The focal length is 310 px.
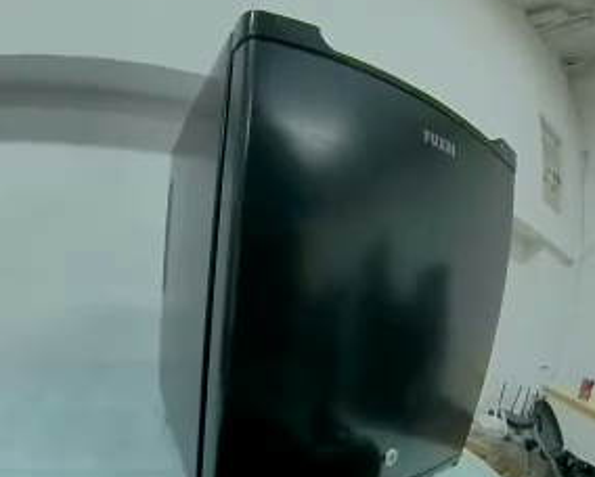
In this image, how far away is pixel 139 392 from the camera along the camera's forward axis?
50.3cm

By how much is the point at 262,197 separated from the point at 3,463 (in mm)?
439

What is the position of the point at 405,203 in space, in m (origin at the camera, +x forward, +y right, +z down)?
(0.306, 0.099, -0.034)

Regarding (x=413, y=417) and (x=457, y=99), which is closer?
(x=413, y=417)

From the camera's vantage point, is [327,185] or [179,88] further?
[179,88]

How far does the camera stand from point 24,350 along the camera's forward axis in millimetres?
546

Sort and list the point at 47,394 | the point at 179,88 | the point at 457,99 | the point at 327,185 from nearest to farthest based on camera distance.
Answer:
1. the point at 327,185
2. the point at 47,394
3. the point at 179,88
4. the point at 457,99

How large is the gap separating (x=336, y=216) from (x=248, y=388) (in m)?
0.155

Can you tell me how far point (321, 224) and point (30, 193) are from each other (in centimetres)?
72.8

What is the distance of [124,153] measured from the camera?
734 millimetres

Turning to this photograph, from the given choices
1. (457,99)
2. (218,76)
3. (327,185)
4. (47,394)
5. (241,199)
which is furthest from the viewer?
(457,99)

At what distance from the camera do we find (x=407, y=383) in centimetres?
30.7

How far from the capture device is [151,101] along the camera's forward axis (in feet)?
2.545

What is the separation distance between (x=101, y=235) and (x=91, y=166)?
6.79 inches

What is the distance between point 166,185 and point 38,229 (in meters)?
0.328

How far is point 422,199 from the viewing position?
318 millimetres

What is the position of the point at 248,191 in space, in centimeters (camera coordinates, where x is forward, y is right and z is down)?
(23.5, -3.5, -3.5)

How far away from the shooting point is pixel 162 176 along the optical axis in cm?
77.4

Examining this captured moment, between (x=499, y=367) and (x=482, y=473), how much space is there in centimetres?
162.7

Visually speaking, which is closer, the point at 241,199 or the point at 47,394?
the point at 241,199

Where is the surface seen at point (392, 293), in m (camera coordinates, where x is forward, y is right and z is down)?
(0.295, 0.089, 0.048)

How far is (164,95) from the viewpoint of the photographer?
2.535 feet

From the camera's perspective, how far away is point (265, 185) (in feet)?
0.792
